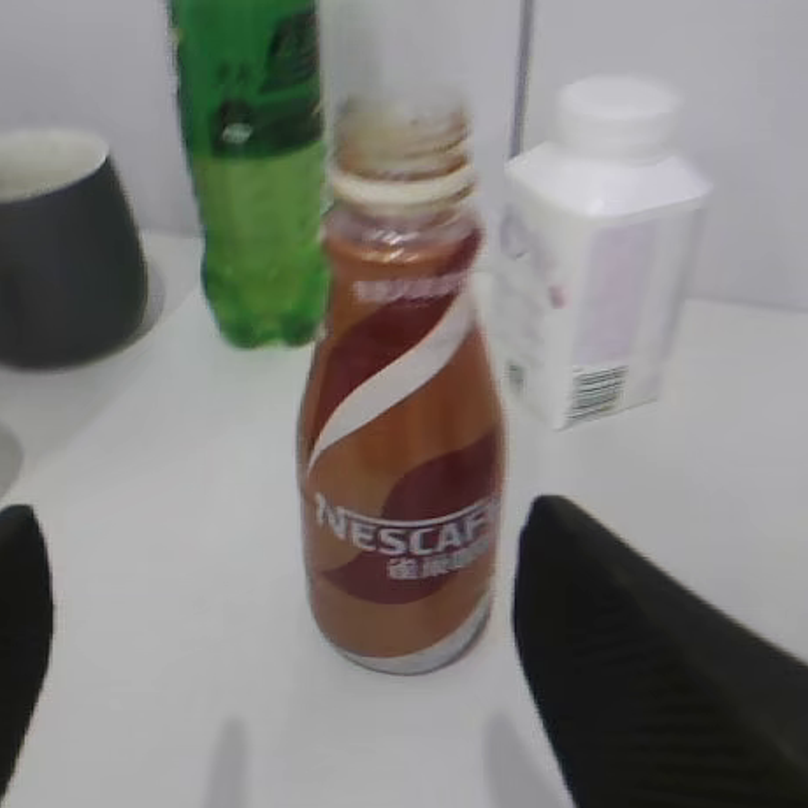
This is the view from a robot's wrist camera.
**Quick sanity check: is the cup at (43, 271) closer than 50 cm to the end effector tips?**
Yes

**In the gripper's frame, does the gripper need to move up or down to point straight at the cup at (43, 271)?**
Down

